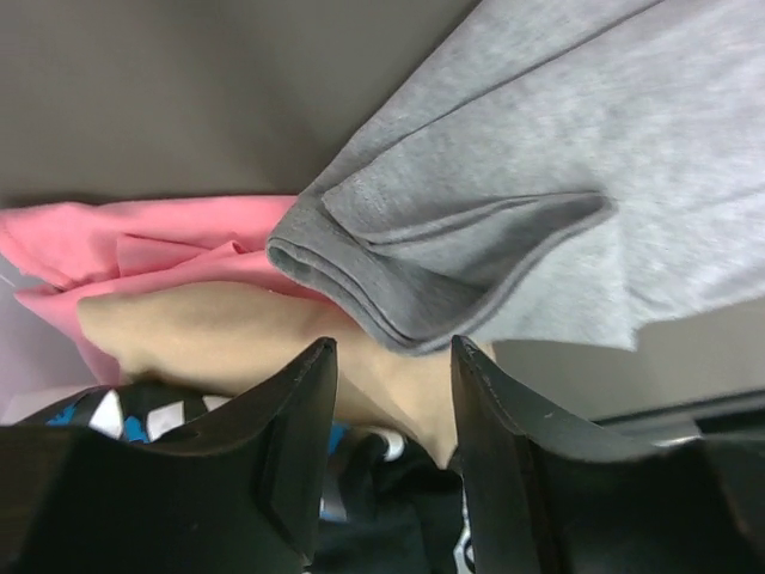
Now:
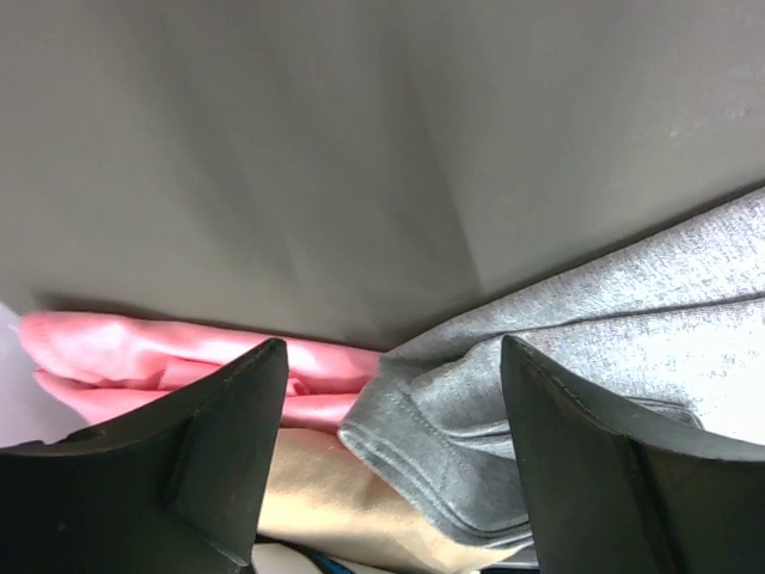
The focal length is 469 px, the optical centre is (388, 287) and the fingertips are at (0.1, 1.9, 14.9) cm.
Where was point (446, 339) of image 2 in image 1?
[355, 155]
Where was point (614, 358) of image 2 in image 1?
[511, 138]
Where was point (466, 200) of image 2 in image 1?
out of view
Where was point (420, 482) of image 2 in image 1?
[349, 284]
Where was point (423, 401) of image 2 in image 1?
[337, 209]
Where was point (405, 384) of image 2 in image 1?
[322, 200]
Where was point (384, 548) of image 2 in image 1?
[339, 392]
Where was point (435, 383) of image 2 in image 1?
[347, 190]
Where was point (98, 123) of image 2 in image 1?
out of view
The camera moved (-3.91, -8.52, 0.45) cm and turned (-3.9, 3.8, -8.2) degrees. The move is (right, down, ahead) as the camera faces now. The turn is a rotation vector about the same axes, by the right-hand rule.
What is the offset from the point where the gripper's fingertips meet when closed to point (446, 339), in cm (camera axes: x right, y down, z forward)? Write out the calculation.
Match in image 1: (355, 155)
Lens distortion: small
Corrected for the turn = (355, 155) rotated by (3.9, -3.8, 8.2) degrees = (345, 113)
Disparity in y = 113 - 339 = -226 px
Pixels from centre = 113 - 287 = -174 px
Depth = (focal length × move down - pixels from centre × move ahead) / disparity = (469 × (-8.52) - (-174) × 0.45) / (-226) = (-3995.88 - (-78.3)) / (-226) = -3917.58 / (-226) = 17.3 cm
Right of the camera = (x - centre x) × depth / focal length = (446 - 388) × 17.3 / 469 = 2.1 cm
Down from the camera = (y - centre y) × depth / focal length = (339 - 287) × 17.3 / 469 = 1.9 cm
From the fingertips = (right, down, depth) - fingertips = (2.1, 1.9, 17.3) - (0.1, 1.9, 14.9) = (2.0, 0.0, 2.4) cm
Between the fingers? no
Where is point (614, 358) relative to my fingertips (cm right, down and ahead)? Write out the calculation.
Match in image 1: (511, 138)
Lens distortion: small
Corrected for the turn = (511, 138) rotated by (3.9, -3.8, 8.2) degrees = (503, 122)
Disparity in y = 122 - 358 = -236 px
Pixels from centre = 122 - 287 = -165 px
Depth = (focal length × move down - pixels from centre × move ahead) / disparity = (469 × (-8.52) - (-165) × 0.45) / (-236) = (-3995.88 - (-74.25)) / (-236) = -3921.63 / (-236) = 16.6 cm
Right of the camera = (x - centre x) × depth / focal length = (614 - 388) × 16.6 / 469 = 8.0 cm
Down from the camera = (y - centre y) × depth / focal length = (358 - 287) × 16.6 / 469 = 2.5 cm
From the fingertips = (right, down, depth) - fingertips = (8.0, 2.5, 16.6) - (0.1, 1.9, 14.9) = (7.9, 0.6, 1.7) cm
Between the fingers? no
